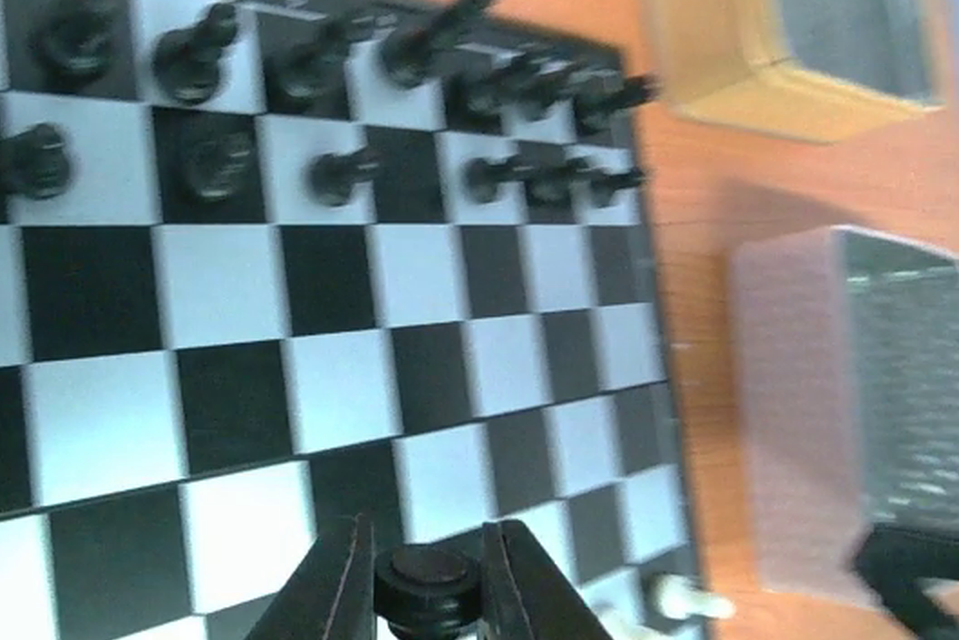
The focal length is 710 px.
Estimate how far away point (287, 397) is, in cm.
19.1
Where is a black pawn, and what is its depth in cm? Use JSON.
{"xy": [35, 162], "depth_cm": 15.7}
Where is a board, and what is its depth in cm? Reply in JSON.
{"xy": [120, 385], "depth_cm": 16.8}
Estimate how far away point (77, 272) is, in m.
0.165
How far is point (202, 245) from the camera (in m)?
0.183
